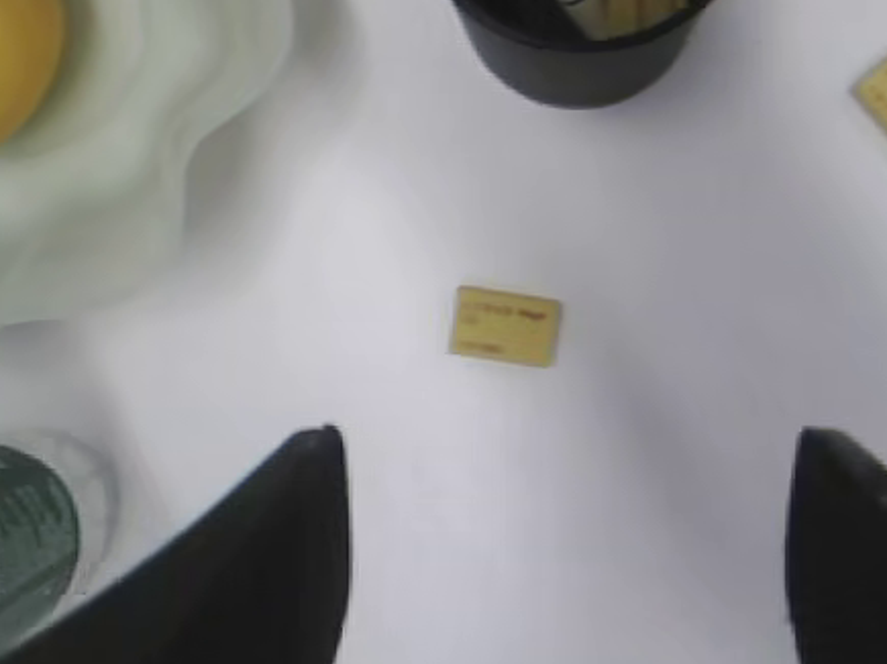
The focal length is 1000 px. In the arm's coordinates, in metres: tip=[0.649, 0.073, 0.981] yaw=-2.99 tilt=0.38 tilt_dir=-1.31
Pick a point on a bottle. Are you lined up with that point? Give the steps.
Bottle: at (1, 522)
Going straight down, the gripper lands at: (580, 345)
Error right in the image ~ -0.145 m
Error up in the image ~ -0.038 m
Image right, in the arm's axes = (cos(yaw), sin(yaw)) = (cos(-2.99), sin(-2.99)) = (-0.989, -0.151)
Image up, in the arm's axes = (-sin(yaw), cos(yaw)) = (0.151, -0.989)
Move = error right * image right + error up * image up = -0.145 * (-0.989, -0.151) + (-0.038) * (0.151, -0.989) = (0.138, 0.059) m
Goal = tip + move = (0.649, 0.073) + (0.138, 0.059) = (0.787, 0.132) m
Distance to move = sqrt(0.138**2 + 0.059**2) = 0.150 m
Lined up (within 0.02 m)? 0.150 >= 0.02, so no
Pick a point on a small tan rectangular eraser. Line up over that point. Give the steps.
Small tan rectangular eraser: at (508, 328)
Going straight down, the gripper lands at: (580, 345)
Error right in the image ~ -0.022 m
Error up in the image ~ 0.006 m
Image right, in the arm's axes = (cos(yaw), sin(yaw)) = (cos(-2.99), sin(-2.99)) = (-0.989, -0.151)
Image up, in the arm's axes = (-sin(yaw), cos(yaw)) = (0.151, -0.989)
Move = error right * image right + error up * image up = -0.022 * (-0.989, -0.151) + 0.006 * (0.151, -0.989) = (0.023, -0.003) m
Goal = tip + move = (0.649, 0.073) + (0.023, -0.003) = (0.672, 0.070) m
Distance to move = sqrt(0.023**2 + (-0.003)**2) = 0.023 m
Already lined up (within 0.02 m)? 0.023 >= 0.02, so no
